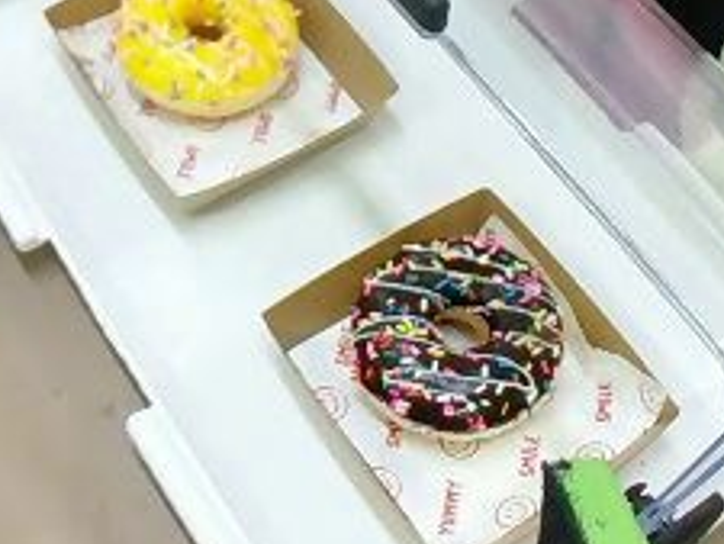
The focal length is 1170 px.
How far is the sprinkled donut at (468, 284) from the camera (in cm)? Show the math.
Actual size ≈ 9.3 cm
Edge pixels: (349, 334), (561, 334)
Size in the image = 561 - 349 = 212 px
Distance from the camera = focal length * actual size / size in the image = 1170 * 9.3 / 212 = 51.3 cm
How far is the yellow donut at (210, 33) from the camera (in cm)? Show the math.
Actual size ≈ 9.0 cm
Edge pixels: (120, 38), (297, 38)
Size in the image = 297 - 120 = 177 px
Distance from the camera = focal length * actual size / size in the image = 1170 * 9.0 / 177 = 59.5 cm
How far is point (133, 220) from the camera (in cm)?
55.7
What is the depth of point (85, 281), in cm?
52.5
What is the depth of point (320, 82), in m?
0.605
